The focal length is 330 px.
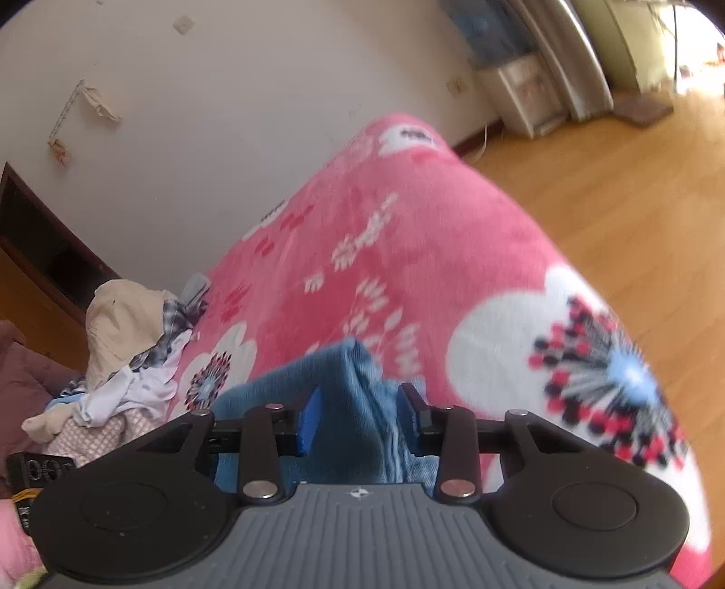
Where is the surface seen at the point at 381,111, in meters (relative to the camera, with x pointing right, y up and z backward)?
(0.098, 0.892, -1.326)

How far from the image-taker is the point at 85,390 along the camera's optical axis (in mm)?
487

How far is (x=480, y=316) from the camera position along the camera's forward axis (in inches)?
9.06

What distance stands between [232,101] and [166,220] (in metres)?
0.732

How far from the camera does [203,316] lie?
69.3 centimetres

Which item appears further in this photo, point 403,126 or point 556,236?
point 556,236

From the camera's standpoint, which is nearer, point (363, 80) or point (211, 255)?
point (363, 80)

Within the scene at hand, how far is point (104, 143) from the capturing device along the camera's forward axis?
3.954 ft

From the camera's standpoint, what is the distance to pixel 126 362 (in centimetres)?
53.0

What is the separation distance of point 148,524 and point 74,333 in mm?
2679

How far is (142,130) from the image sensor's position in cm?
121.7

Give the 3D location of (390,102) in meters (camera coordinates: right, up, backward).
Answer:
(0.138, 0.931, -1.299)

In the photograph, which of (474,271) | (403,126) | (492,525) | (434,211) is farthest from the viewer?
(403,126)

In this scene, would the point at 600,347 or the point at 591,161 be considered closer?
the point at 600,347

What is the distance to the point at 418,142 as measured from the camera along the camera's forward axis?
544mm

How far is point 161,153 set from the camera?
1.318m

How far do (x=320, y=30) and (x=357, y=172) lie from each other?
1.033 meters

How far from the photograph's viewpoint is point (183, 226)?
5.224ft

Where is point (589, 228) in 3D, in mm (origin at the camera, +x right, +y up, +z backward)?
(657, 234, -782)

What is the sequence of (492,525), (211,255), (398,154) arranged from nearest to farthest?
1. (492,525)
2. (398,154)
3. (211,255)

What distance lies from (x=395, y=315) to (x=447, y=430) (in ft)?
0.697

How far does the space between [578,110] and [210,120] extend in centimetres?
161.3

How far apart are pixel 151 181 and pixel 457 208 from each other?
1.680m
